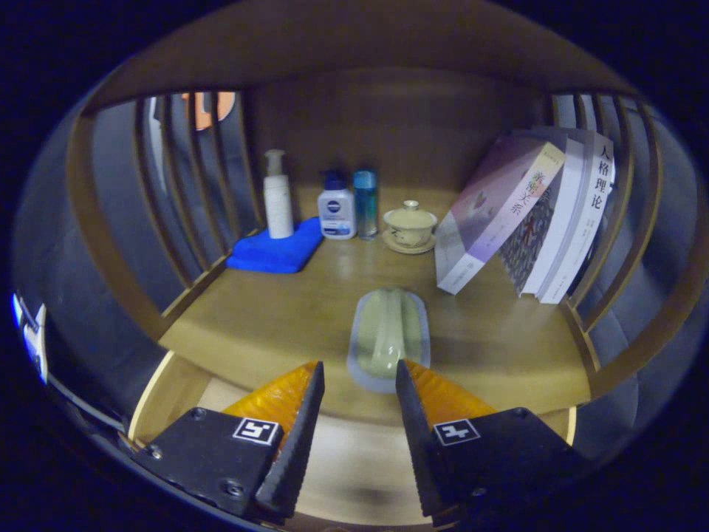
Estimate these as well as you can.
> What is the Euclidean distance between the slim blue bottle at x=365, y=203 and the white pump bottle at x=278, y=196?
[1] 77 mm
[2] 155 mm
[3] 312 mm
[2] 155 mm
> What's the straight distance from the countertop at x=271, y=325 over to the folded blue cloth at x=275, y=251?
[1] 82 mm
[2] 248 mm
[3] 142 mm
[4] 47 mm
[3] 142 mm
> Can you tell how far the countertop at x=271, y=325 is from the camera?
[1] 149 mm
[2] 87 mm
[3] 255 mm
[3] 255 mm
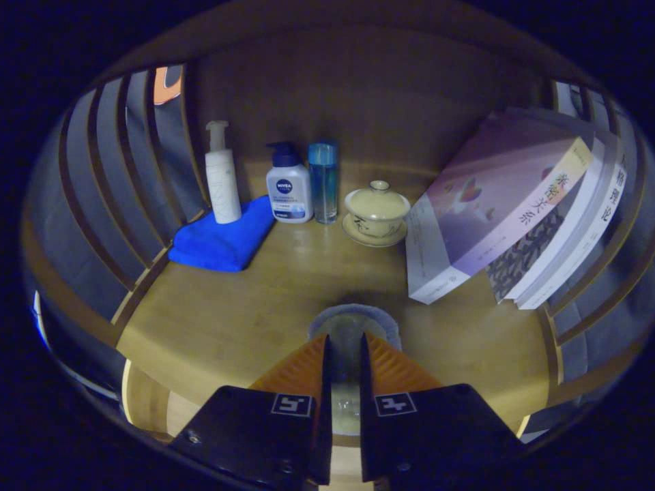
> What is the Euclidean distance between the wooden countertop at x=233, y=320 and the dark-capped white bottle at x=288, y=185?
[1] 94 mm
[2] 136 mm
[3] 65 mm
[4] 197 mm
[4] 197 mm
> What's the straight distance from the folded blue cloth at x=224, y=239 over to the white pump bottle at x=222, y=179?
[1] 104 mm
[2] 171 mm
[1] 104 mm
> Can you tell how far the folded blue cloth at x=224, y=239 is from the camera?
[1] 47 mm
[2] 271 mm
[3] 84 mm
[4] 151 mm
[2] 271 mm
